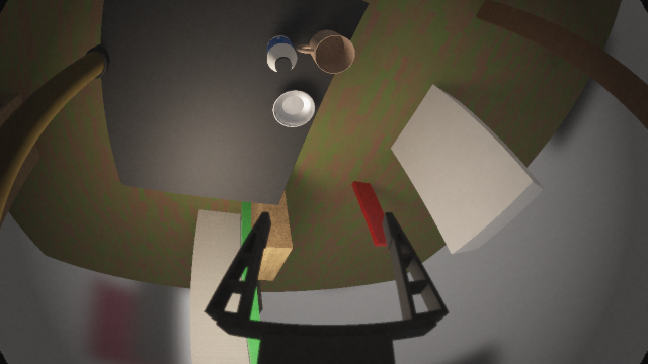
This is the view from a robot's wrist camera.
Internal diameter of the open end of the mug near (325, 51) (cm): 8.8
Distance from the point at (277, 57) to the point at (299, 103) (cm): 23.4
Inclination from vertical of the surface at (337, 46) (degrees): 89
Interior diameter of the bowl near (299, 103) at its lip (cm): 10.8
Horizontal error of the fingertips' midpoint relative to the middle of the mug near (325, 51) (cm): 10.8
